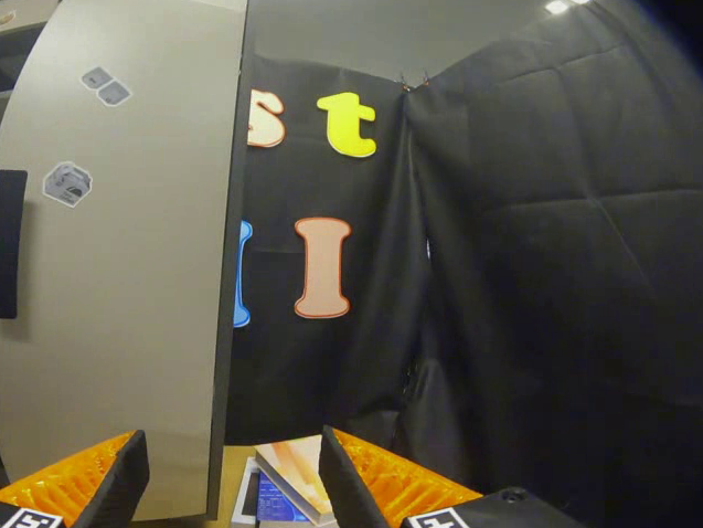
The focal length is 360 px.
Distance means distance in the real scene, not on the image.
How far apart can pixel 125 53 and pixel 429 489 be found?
17.19 inches

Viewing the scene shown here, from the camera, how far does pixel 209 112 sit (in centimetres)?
31.3

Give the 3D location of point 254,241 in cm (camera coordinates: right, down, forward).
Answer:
(-25.5, -7.0, 90.8)

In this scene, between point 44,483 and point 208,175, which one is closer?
point 44,483

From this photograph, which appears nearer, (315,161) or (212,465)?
(212,465)

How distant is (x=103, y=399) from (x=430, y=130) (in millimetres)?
1071

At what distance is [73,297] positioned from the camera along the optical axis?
0.735ft

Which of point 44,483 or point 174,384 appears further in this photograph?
point 174,384

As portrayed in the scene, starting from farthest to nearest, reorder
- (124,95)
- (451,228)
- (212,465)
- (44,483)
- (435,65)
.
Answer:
(435,65) > (451,228) > (212,465) > (124,95) > (44,483)

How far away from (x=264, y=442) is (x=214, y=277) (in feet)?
2.711

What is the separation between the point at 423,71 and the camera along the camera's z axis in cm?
112.2

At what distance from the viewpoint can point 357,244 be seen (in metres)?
1.022

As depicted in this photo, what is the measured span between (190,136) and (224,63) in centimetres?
12.1

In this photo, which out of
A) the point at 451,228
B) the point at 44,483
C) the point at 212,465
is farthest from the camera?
the point at 451,228

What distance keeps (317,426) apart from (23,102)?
42.73 inches

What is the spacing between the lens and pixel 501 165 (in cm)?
75.8

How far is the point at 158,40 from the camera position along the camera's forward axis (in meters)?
0.268

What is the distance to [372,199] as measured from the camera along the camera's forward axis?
41.26 inches

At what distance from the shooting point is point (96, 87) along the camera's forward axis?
229 mm

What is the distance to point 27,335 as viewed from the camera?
19.2 cm

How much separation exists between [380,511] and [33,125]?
373 millimetres

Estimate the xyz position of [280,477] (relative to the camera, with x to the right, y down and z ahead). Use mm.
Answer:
(-104, 470, 562)

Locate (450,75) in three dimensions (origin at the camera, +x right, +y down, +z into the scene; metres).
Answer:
(0.352, -0.629, 0.905)
